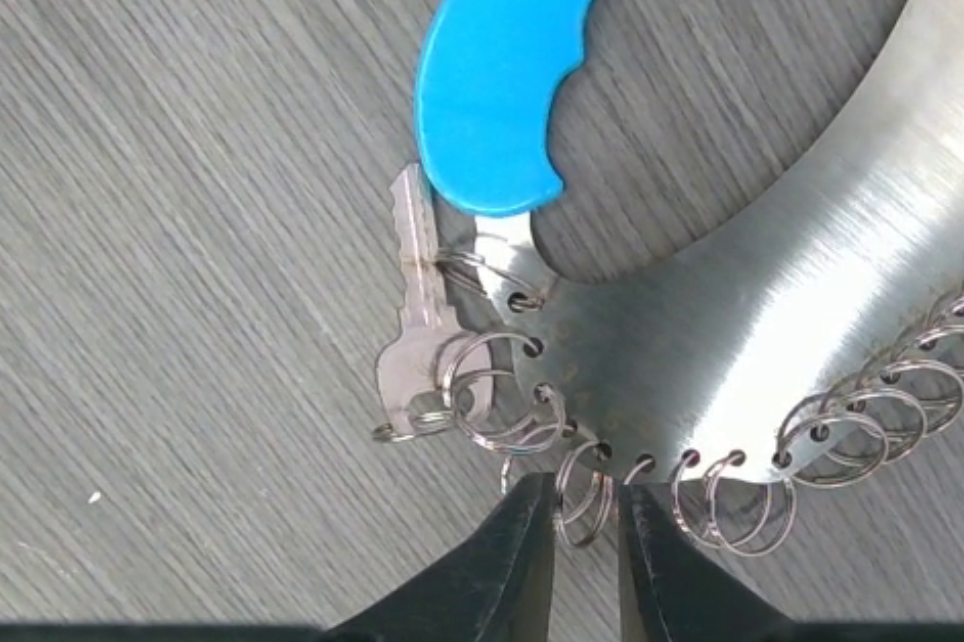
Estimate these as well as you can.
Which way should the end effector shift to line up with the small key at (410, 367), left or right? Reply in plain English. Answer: Relative to my fingers, the small key at (410, 367) is on my left.
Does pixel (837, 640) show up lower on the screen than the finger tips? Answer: Yes.
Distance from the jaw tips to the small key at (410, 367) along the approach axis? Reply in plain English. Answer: Counting only the direction the gripper points, the small key at (410, 367) is ahead of the jaw tips by 3.0 centimetres.
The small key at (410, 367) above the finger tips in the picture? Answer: Yes.
